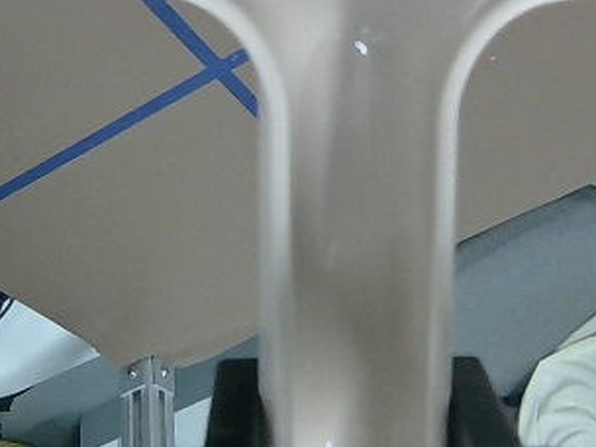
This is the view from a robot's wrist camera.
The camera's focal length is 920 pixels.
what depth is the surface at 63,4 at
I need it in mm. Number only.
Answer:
457
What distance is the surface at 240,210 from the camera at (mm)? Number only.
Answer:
599
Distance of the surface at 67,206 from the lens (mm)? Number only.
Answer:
575
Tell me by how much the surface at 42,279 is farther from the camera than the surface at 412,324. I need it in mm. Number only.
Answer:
478
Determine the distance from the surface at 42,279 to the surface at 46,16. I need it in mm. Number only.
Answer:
225
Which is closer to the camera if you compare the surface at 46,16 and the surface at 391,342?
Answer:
surface at 391,342
